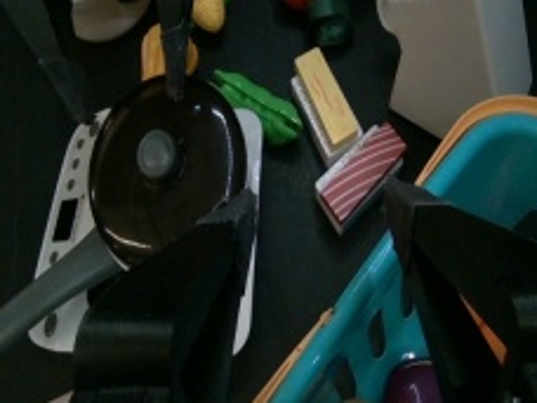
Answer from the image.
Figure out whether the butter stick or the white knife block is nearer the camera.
The white knife block.
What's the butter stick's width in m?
0.025m.
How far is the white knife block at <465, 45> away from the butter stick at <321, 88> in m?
0.129m.
